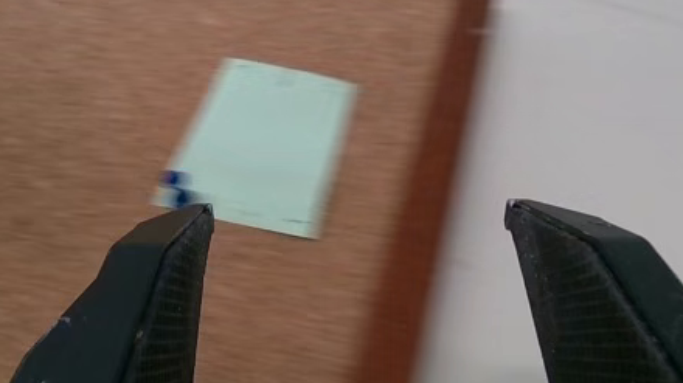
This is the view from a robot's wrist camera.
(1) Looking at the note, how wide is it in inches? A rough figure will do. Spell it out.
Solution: two inches
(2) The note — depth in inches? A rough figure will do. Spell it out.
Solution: eight inches
